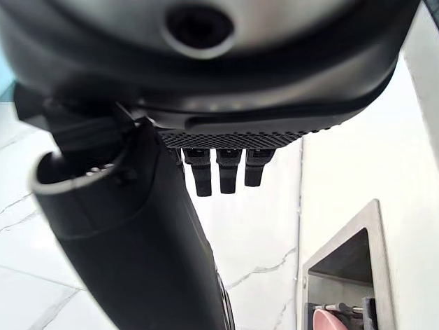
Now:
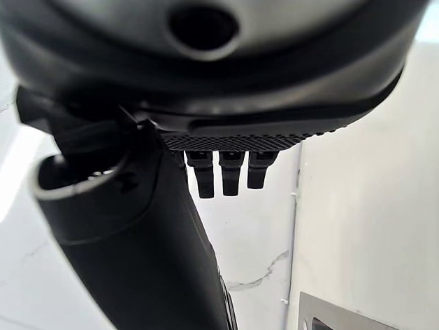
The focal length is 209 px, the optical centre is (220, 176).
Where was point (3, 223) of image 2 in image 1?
hidden
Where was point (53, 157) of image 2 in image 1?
on the gripper
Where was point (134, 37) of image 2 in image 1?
on the gripper
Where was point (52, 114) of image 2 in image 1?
on the gripper
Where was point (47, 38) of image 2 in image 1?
on the gripper
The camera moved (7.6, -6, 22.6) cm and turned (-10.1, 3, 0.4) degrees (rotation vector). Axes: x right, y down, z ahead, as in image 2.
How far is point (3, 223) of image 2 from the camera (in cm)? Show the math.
Match in image 1: hidden, so can't triangulate
Depth ≈ 44.3 cm
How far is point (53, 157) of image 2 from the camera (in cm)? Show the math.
Match in image 1: it moves with the camera, so can't triangulate
Depth ≈ 5.2 cm
